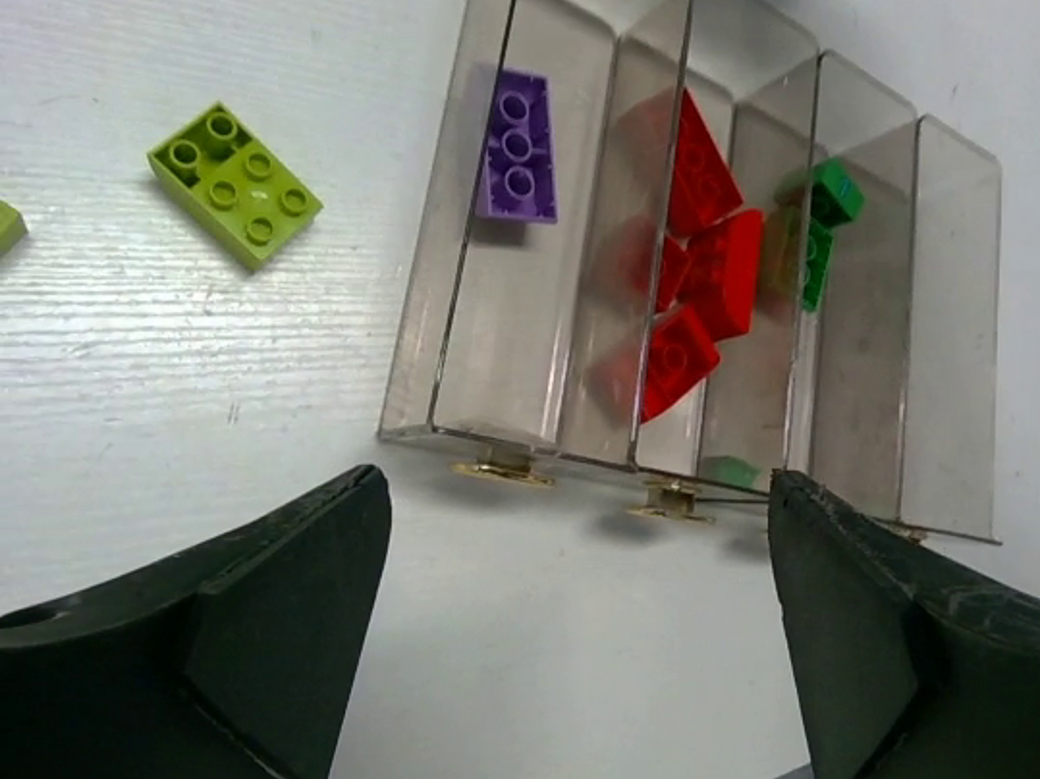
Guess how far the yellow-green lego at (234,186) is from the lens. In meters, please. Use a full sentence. Relative to the camera, the yellow-green lego at (234,186) sits at a depth of 0.254 metres.
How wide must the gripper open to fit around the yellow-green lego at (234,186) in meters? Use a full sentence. Width-wise, the yellow-green lego at (234,186) comes in at 0.034 metres.
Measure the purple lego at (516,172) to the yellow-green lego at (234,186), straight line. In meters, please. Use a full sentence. The estimated distance from the yellow-green lego at (234,186) to the purple lego at (516,172) is 0.108 metres.
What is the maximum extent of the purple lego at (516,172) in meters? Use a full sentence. The true length of the purple lego at (516,172), not its pixel size, is 0.062 metres.
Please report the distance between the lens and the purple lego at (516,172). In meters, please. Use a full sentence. In camera coordinates, the purple lego at (516,172) has a depth of 0.312 metres.
